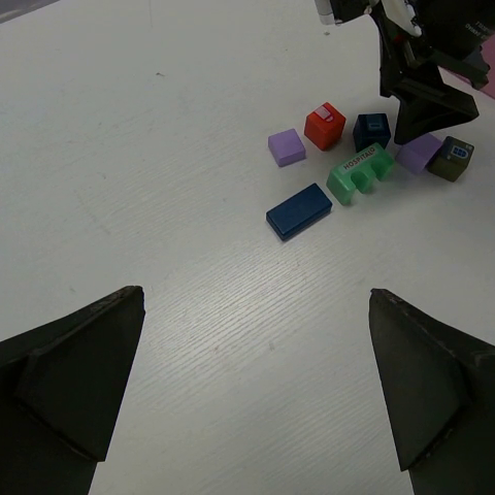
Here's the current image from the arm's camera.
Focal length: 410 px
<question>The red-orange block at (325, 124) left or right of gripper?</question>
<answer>right</answer>
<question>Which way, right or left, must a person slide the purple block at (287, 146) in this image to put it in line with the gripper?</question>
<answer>left</answer>
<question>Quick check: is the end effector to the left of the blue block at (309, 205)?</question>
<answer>yep</answer>
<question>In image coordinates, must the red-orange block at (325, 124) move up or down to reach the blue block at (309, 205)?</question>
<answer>down</answer>
